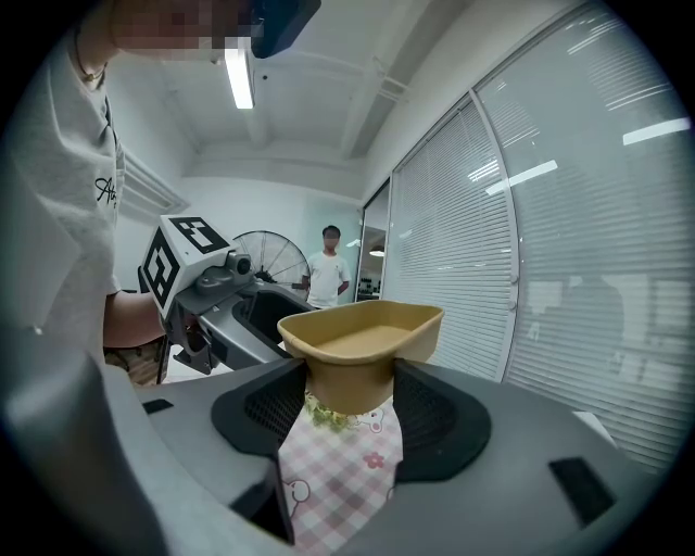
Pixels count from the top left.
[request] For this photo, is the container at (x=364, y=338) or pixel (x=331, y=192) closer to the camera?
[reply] the container at (x=364, y=338)
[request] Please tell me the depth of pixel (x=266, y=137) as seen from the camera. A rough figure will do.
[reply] about 200 centimetres
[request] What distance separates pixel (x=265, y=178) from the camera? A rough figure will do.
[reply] about 208 centimetres
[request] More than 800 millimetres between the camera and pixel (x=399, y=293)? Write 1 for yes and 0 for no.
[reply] 1
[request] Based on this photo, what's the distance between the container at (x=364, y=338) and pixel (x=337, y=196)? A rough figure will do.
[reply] about 254 centimetres
